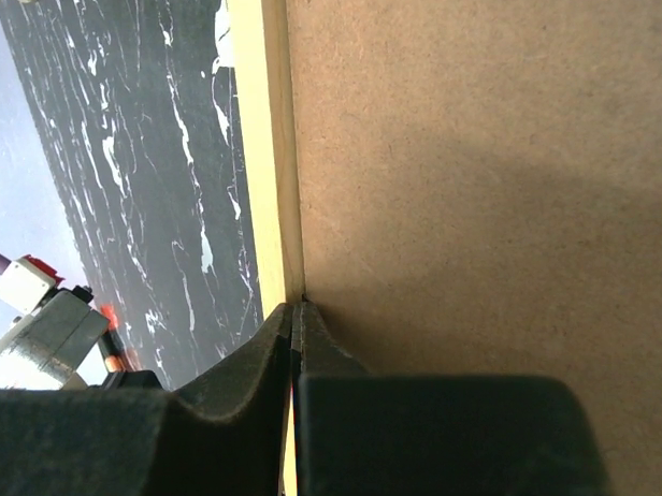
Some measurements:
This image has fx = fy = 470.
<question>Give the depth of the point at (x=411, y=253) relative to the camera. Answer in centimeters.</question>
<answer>11.3 cm.</answer>
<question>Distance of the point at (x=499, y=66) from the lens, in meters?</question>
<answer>It's roughly 0.080 m from the lens.</answer>
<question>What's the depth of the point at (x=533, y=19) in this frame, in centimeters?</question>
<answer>Somewhere near 7.3 cm.</answer>
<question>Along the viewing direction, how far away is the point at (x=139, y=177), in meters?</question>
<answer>It's 0.269 m away.</answer>
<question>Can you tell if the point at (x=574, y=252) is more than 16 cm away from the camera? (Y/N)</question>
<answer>N.</answer>
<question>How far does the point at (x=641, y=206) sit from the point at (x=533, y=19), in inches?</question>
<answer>Around 1.3 in.</answer>
